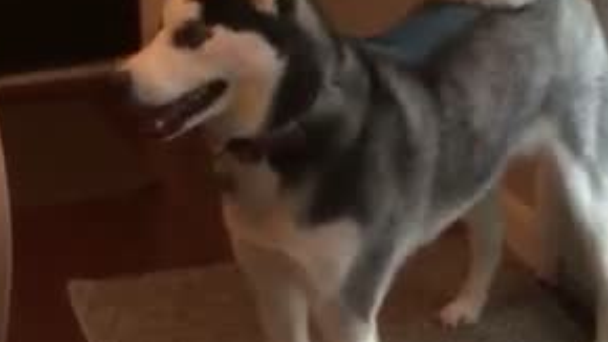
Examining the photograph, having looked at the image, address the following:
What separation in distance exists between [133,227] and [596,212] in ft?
3.04

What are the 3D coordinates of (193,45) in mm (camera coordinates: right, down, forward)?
(-126, -144, 2509)

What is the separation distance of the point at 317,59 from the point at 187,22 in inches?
6.6

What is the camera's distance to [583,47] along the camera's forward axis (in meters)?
2.96

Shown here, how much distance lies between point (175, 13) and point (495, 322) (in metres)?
0.96

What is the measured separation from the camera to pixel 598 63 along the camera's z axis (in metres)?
2.99

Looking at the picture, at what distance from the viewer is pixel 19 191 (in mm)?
3802

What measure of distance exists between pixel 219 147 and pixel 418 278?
90cm

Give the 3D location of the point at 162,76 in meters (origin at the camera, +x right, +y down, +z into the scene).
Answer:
(-0.16, -0.11, 2.51)

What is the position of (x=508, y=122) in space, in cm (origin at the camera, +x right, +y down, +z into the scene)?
(27, -6, 292)

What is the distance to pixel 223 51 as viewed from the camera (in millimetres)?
2505

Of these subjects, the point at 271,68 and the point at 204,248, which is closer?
the point at 271,68

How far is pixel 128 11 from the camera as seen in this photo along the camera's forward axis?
168 inches

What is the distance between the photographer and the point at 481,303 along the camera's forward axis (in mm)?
3295

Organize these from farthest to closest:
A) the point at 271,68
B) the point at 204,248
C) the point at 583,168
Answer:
the point at 204,248
the point at 583,168
the point at 271,68

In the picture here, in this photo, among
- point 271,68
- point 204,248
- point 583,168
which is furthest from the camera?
point 204,248

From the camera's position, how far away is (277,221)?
2.63 m

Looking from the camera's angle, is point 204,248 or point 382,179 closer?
point 382,179

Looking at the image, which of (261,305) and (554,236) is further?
(554,236)

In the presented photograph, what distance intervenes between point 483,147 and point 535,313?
19.3 inches

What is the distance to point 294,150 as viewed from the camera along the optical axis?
2600 millimetres

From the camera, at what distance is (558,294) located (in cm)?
336

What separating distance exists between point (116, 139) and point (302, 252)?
4.73 ft
